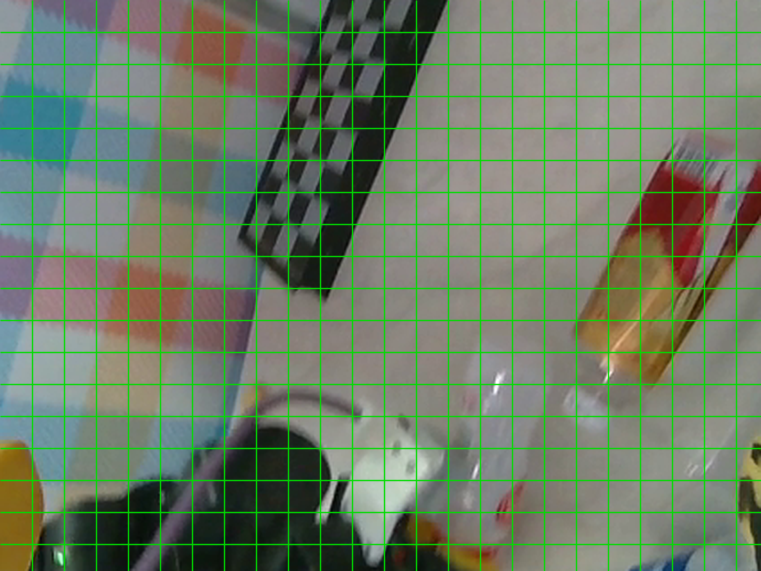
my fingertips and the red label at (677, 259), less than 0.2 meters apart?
no
